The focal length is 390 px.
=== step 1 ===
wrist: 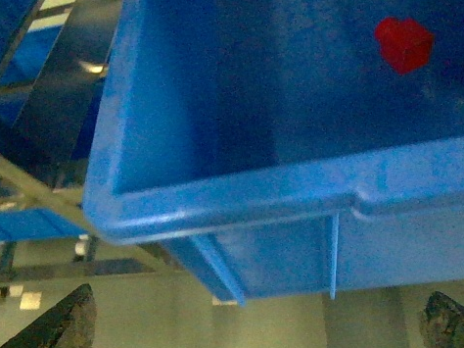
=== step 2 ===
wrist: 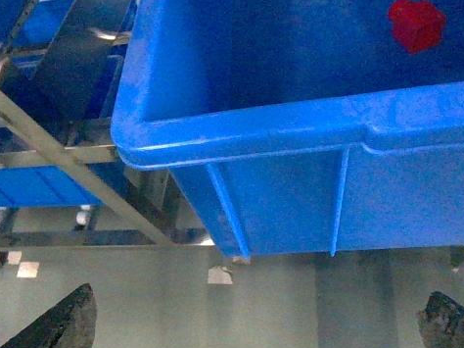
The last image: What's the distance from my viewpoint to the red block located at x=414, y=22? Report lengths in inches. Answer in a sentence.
Judging by eye, the red block located at x=414, y=22 is 15.2 inches from the camera.

